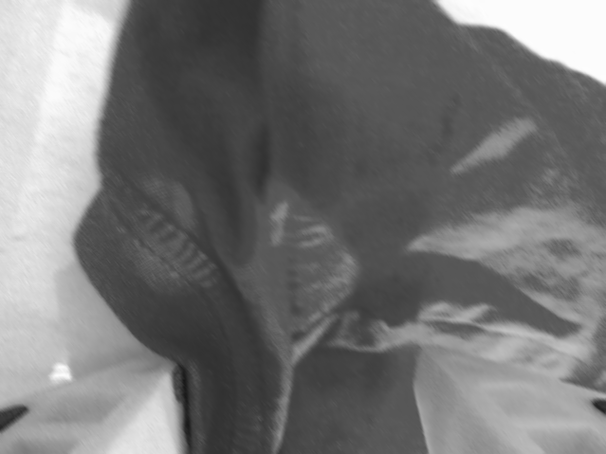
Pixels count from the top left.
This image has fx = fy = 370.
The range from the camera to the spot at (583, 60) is 11.3 centimetres.
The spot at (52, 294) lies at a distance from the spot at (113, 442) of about 3.9 centimetres.
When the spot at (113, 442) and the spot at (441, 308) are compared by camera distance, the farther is the spot at (441, 308).
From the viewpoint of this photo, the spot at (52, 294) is 7.9 centimetres away.
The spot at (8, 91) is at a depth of 7.1 centimetres.
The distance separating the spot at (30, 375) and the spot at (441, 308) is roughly 9.6 centimetres.
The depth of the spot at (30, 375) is 8.1 centimetres.
